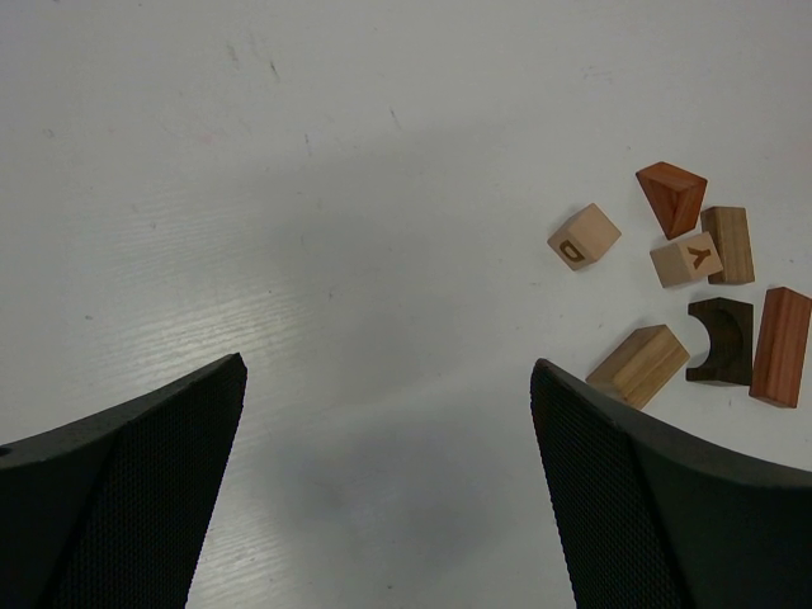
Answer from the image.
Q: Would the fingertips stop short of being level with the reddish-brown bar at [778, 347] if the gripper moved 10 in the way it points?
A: no
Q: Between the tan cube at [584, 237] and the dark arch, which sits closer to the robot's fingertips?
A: tan cube
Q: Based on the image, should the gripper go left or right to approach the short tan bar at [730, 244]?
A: right
